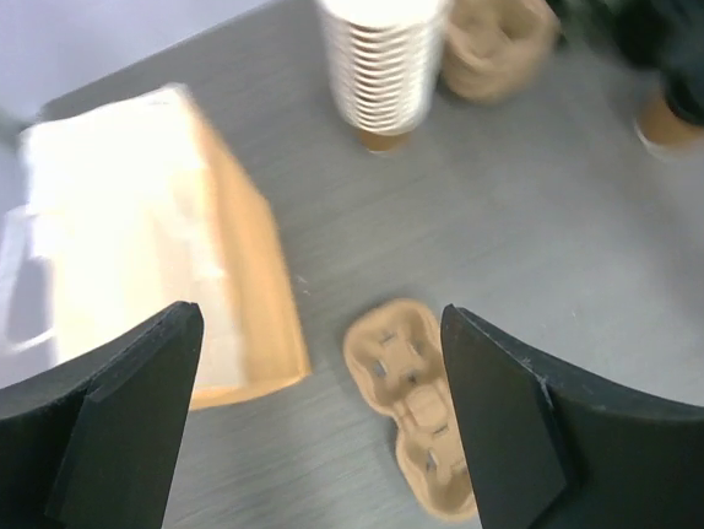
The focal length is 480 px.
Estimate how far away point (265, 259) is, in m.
0.46
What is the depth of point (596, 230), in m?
0.54
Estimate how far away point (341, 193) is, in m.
0.58
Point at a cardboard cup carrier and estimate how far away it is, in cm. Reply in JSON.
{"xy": [391, 346], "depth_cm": 53.5}
